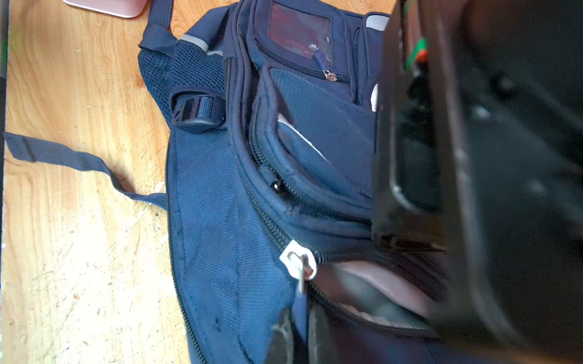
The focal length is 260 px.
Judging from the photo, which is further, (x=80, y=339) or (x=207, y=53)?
(x=207, y=53)

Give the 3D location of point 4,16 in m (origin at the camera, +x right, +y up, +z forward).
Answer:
(-0.320, 0.173, 0.296)

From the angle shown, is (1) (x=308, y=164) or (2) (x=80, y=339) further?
(2) (x=80, y=339)

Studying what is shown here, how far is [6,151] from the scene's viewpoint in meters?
0.242

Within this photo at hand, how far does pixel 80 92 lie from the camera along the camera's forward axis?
0.278 metres

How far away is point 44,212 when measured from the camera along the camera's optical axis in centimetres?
22.9

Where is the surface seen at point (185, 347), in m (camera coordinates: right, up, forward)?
(-0.081, -0.120, 0.212)

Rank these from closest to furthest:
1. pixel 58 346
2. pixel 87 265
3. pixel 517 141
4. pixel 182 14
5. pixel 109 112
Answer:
pixel 517 141 < pixel 58 346 < pixel 87 265 < pixel 109 112 < pixel 182 14

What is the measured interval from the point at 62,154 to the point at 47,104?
2.34 inches

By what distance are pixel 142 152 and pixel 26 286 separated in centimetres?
12.7

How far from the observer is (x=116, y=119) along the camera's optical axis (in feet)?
0.900

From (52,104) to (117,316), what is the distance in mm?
207

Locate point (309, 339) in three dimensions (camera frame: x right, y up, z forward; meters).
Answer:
(0.005, -0.042, 0.078)

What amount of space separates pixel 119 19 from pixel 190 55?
17.4 centimetres

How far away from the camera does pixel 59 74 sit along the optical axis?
0.922ft

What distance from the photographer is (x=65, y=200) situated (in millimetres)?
236

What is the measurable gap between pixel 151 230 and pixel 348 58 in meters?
0.264

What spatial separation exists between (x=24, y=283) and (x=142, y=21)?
29.0cm

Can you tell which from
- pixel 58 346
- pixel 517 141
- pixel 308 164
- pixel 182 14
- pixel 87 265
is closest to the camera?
pixel 517 141

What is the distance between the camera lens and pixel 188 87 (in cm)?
22.7

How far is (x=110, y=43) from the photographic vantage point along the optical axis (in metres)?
0.310

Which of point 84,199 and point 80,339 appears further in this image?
point 84,199

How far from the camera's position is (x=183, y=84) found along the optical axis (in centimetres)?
23.0
